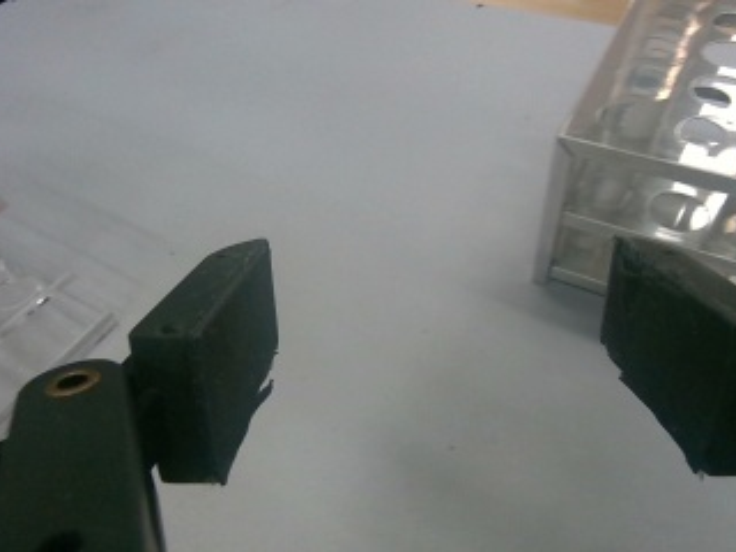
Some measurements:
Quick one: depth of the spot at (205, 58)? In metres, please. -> Approximately 0.360 m.
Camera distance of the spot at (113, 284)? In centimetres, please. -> Approximately 23.4 cm.
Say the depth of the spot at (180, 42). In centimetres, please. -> Approximately 38.2 cm.
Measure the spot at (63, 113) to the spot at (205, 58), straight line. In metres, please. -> Approximately 0.099 m.
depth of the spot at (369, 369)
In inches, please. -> Approximately 7.4 in.
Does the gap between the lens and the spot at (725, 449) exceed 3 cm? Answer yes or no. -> Yes.
